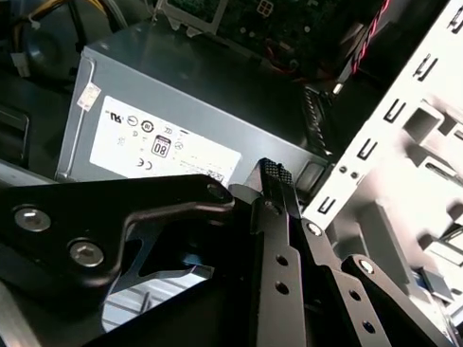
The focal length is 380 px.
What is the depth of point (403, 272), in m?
0.307
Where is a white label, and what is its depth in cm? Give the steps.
Location: (92, 91)
Edge pixels: (81, 107), (95, 85)
Size in the image = sqrt((95 - 81)^2 + (107 - 85)^2) = 26 px
Real size ≈ 1.4 cm
Depth = focal length * real size / size in the image = 380 * 1.4 / 26 = 20.5 cm
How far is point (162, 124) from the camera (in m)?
0.201
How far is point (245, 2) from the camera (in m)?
0.286
